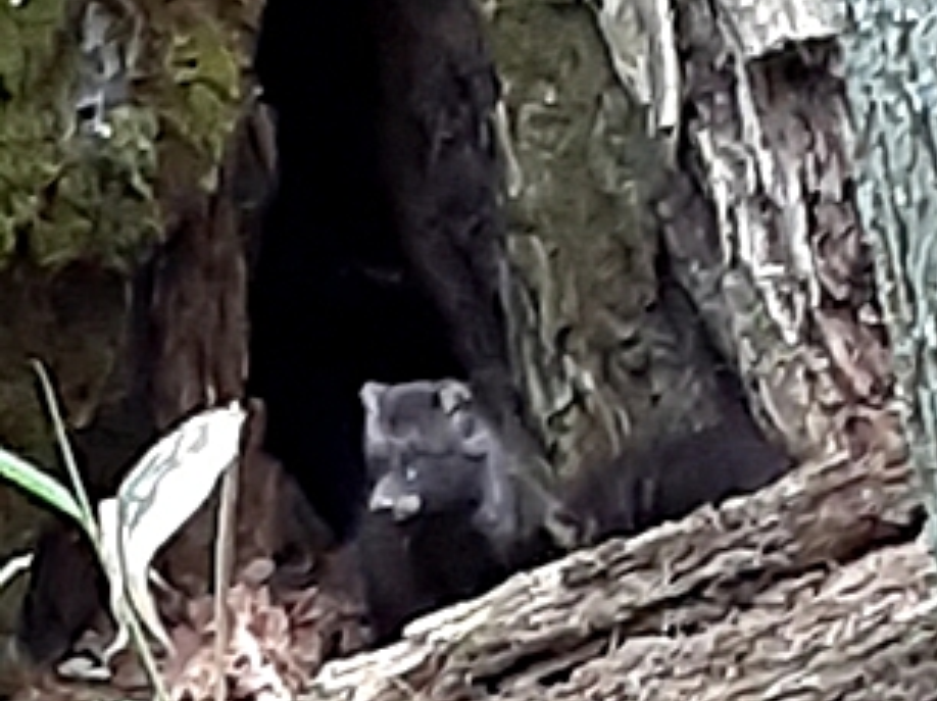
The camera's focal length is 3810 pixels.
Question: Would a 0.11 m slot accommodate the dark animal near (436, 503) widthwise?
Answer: yes

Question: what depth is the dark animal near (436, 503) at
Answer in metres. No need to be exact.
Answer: 2.2 m

